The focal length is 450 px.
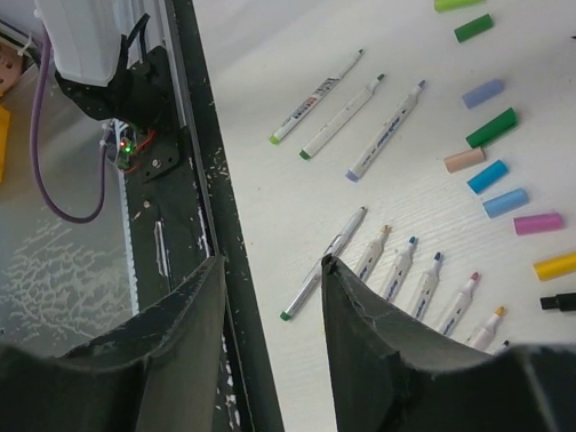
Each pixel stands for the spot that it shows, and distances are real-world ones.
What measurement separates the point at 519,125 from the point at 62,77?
1.439 feet

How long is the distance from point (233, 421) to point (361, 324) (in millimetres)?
392

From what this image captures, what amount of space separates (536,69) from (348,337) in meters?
0.36

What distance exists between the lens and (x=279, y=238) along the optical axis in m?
0.46

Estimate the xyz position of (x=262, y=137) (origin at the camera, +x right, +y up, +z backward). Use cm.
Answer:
(-2.9, 8.7, -49.7)

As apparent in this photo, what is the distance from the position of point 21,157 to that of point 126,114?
0.35 meters

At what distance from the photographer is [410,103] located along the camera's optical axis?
16.06 inches

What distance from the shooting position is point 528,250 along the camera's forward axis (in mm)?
338

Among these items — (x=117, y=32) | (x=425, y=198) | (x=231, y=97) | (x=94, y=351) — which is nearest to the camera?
(x=94, y=351)

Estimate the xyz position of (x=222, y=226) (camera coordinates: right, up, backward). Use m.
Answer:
(-0.075, -0.012, -0.508)

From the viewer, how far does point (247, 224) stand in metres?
0.48

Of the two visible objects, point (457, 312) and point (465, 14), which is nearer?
point (457, 312)

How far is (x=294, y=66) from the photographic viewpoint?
49.6cm

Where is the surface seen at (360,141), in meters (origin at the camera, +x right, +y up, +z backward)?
(0.070, 0.072, -0.433)

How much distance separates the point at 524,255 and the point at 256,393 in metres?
0.27

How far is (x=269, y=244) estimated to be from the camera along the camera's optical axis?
0.46 metres

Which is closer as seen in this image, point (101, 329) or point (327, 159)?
point (327, 159)

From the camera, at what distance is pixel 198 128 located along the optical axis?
568 mm

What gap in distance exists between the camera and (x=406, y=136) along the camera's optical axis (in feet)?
1.34

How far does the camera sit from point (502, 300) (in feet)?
1.11

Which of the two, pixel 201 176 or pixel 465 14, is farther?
pixel 201 176

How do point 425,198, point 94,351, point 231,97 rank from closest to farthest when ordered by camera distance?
1. point 94,351
2. point 425,198
3. point 231,97

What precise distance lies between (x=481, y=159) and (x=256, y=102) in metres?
0.26
